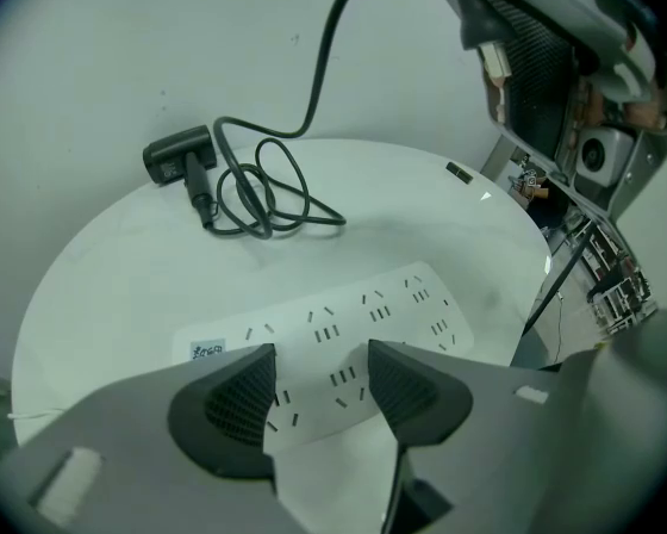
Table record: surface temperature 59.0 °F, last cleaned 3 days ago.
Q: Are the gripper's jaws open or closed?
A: The gripper's jaws are open, with a gap between them.
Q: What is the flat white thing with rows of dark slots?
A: It is a power strip with several sockets.
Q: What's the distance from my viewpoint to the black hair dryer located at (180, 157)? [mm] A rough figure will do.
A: Estimated at 198 millimeters.
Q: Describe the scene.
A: A robot gripper reaches over a round white table against a pale wall. On the table are a black hair dryer with a tangled cord and a large white power strip. Other robot hardware and a cluttered floor area are visible on the right.
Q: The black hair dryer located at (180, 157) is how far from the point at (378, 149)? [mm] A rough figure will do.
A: Just about 409 millimeters.
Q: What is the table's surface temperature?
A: The table's surface temperature is 59.0 °F.
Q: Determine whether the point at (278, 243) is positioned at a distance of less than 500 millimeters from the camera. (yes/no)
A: yes
